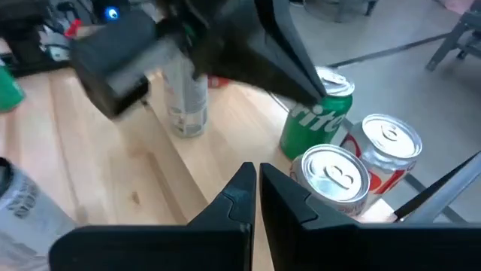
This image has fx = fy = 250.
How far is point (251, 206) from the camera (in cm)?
6.7
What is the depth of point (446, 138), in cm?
169.8
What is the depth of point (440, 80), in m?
2.225
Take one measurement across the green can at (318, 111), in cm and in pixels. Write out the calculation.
Actual size: about 12.7 cm
Endpoints: (290, 158), (341, 75)
Size in the image = sqrt((341 - 290)^2 + (158 - 75)^2) = 97 px
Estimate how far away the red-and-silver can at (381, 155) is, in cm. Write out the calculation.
Actual size: about 6.3 cm
Endpoints: (356, 124), (400, 179)
Size in the image = sqrt((400 - 356)^2 + (179 - 124)^2) = 70 px
Distance = focal length * actual size / size in the image = 250 * 6.3 / 70 = 22.5 cm
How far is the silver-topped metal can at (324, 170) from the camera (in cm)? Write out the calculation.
Actual size: about 5.6 cm
Endpoints: (301, 156), (367, 195)
Size in the image = sqrt((367 - 301)^2 + (195 - 156)^2) = 77 px
Distance = focal length * actual size / size in the image = 250 * 5.6 / 77 = 18.2 cm
